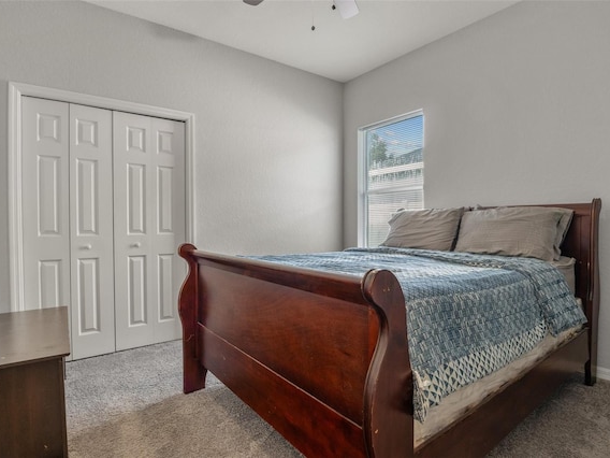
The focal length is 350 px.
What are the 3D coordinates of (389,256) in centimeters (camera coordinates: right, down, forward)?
(56, 18, 235)

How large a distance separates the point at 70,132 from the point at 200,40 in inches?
53.3

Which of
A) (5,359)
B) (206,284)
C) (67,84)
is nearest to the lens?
(5,359)

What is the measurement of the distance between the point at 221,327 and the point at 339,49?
2.78 meters

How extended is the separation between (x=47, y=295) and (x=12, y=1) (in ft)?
6.56

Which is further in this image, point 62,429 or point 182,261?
point 182,261

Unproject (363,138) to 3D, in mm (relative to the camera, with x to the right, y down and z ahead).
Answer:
(663, -1025, 4002)

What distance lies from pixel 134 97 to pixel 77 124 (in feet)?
1.53

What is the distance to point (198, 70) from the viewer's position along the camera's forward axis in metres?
3.15

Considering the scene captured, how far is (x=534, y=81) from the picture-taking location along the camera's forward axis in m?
2.53

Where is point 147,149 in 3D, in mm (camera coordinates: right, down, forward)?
(-1296, -651, 2948)

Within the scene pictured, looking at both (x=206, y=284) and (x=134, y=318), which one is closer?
(x=206, y=284)

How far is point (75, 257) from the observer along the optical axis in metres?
2.66

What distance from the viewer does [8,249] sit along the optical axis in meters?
2.37

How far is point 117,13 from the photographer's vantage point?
9.08 feet

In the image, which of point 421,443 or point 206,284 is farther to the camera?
point 206,284

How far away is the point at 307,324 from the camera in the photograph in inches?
49.1

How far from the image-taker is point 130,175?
9.43ft

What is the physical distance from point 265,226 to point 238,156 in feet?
2.38

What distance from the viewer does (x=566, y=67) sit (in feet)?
7.78

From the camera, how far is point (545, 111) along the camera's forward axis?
2.47 m

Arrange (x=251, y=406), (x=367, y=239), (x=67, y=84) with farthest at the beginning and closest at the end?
(x=367, y=239) → (x=67, y=84) → (x=251, y=406)

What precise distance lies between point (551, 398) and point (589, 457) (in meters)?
0.54
